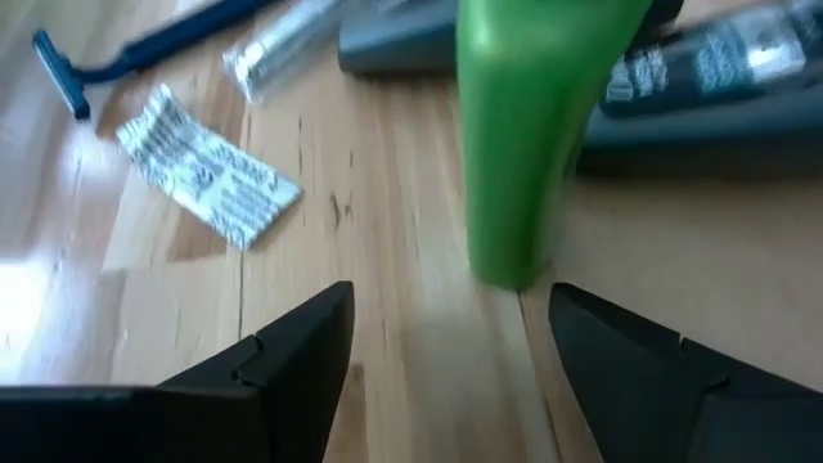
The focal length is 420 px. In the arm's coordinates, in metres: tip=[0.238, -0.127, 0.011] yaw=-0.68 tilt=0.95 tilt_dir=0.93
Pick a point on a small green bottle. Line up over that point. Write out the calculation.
Small green bottle: at (521, 129)
Going straight down, the gripper lands at: (452, 324)
Offset right in the image: about 0.011 m
Offset up in the image: about 0.006 m
Image right, in the arm's axes = (cos(yaw), sin(yaw)) = (cos(-0.68), sin(-0.68)) = (0.778, -0.629)
Image up, in the arm's axes = (-sin(yaw), cos(yaw)) = (0.629, 0.778)
Move = offset right * image right + offset up * image up = 0.011 * (0.778, -0.629) + 0.006 * (0.629, 0.778) = (0.012, -0.002) m
Target = tip + move = (0.238, -0.127) + (0.012, -0.002) = (0.250, -0.129) m
Distance to move = sqrt(0.012^2 + (-0.002)^2) = 0.012 m
Lined up before moving (within 0.02 m)? 0.012 < 0.02, so yes
